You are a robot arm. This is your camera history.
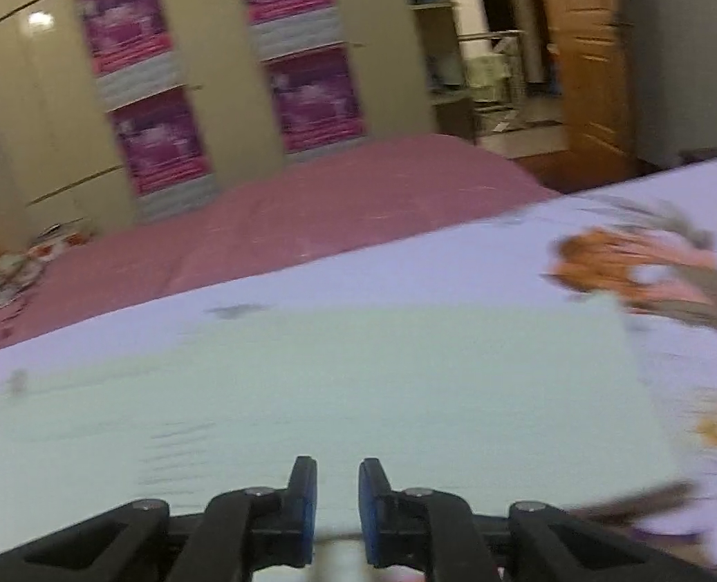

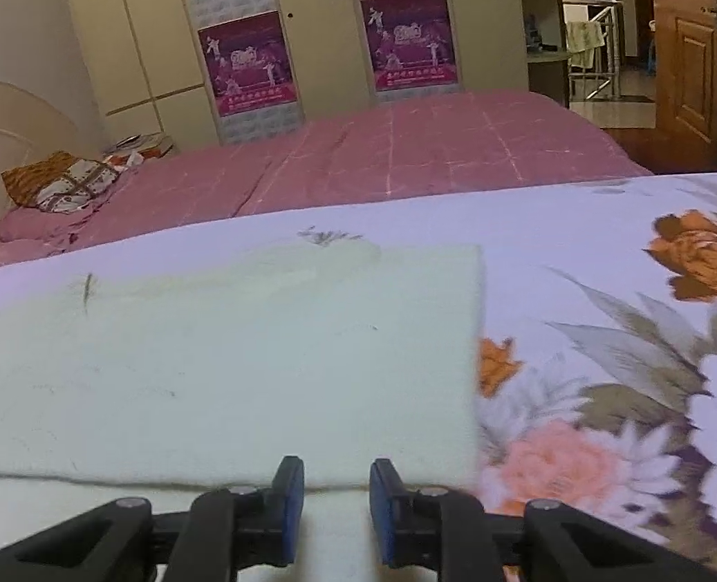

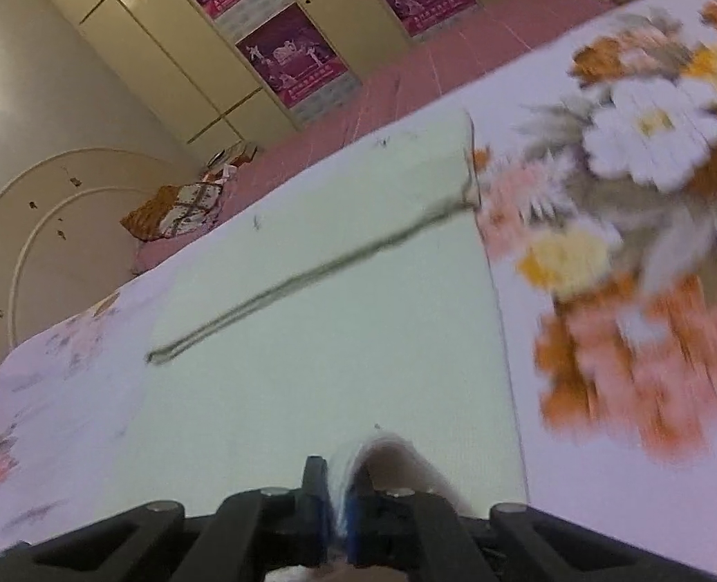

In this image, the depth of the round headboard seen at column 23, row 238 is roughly 60 in.
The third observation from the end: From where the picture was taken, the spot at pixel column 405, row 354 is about 11 in away.
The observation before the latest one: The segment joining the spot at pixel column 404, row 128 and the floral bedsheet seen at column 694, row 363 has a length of 56 in.
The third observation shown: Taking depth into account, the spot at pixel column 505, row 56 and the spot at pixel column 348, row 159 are 40 in apart.
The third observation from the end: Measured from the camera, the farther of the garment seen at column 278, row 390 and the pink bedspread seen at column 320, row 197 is the pink bedspread.
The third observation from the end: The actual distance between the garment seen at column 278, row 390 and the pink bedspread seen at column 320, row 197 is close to 51 in.
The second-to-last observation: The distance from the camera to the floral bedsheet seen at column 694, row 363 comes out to 8 in.
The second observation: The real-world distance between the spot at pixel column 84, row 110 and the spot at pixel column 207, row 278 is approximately 93 in.
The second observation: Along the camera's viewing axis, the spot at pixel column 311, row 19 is 86 in out.
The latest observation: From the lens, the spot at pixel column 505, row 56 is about 53 in away.
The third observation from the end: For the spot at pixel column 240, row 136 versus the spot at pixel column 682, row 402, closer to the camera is the spot at pixel column 682, row 402.
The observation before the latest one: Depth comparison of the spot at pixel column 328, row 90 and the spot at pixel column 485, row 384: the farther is the spot at pixel column 328, row 90.
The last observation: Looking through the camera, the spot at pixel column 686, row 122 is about 12 in away.
